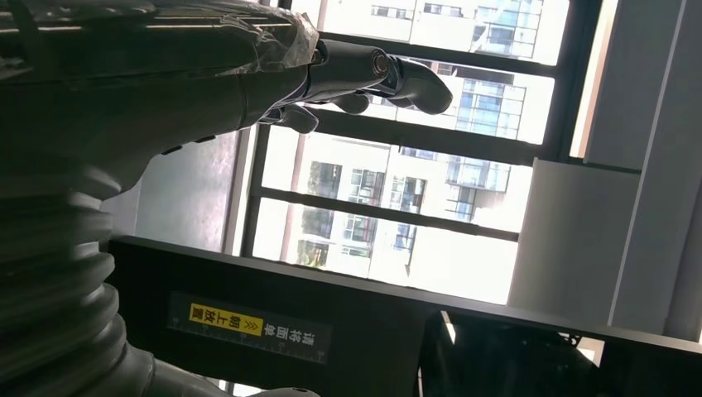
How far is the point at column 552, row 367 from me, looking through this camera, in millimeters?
383 millimeters
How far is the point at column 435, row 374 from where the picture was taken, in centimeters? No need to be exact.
40 centimeters
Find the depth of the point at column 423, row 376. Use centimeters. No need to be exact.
40 centimeters
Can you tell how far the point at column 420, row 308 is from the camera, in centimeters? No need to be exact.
40 centimeters
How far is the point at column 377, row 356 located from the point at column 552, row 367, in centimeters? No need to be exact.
19 centimeters
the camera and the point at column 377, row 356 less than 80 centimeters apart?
yep
